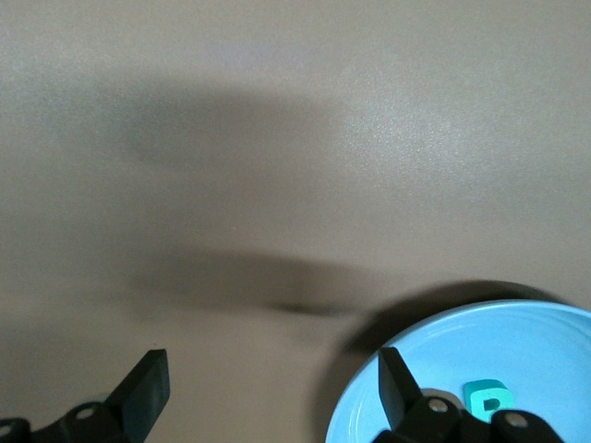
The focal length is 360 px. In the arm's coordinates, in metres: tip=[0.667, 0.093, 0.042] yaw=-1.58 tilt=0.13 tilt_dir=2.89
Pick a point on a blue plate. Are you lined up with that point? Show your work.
Blue plate: pixel (517, 351)
Going straight down, the gripper lands at: (280, 307)
Error right in the picture ≈ 0.139 m
Error up in the picture ≈ -0.028 m
Picture right, in the arm's axes = (cos(yaw), sin(yaw)) = (cos(-1.58), sin(-1.58)) = (-0.009, -1.000)
Picture up, in the arm's axes = (-sin(yaw), cos(yaw)) = (1.000, -0.009)
Move = error right · picture right + error up · picture up = 0.139 · (-0.009, -1.000) + (-0.028) · (1.000, -0.009) = (-0.029, -0.139) m
Target = tip + move = (0.667, 0.093) + (-0.029, -0.139) = (0.638, -0.046) m
Distance to move = √((-0.029)² + (-0.139)²) = 0.142 m
Lined up (within 0.02 m)? 0.142 ≥ 0.02, so no
